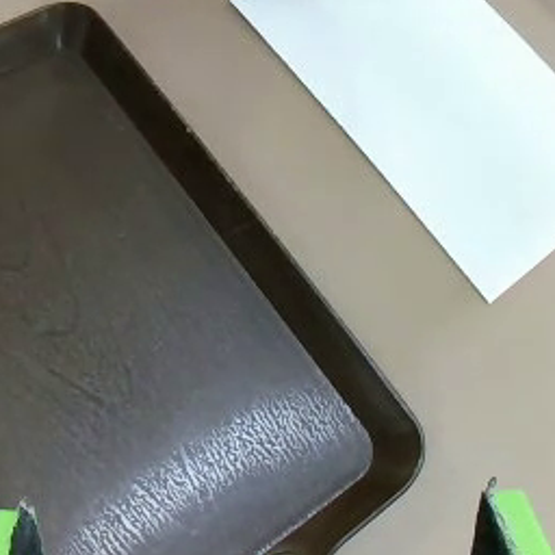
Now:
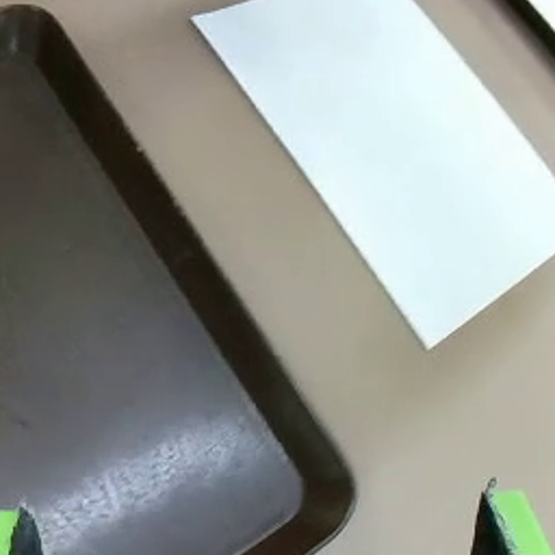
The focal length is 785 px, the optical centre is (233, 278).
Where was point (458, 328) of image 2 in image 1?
[518, 280]
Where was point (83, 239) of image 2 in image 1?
[142, 221]
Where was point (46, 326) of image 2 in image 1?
[112, 306]
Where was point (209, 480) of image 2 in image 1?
[279, 443]
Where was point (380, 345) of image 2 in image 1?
[440, 303]
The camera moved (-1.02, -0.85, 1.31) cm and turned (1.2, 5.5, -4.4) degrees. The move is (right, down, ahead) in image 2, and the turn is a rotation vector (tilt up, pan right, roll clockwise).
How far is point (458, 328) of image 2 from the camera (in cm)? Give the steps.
In image 1: (518, 280)
Lens distortion: too large to triangulate
Depth ~ 52.7 cm
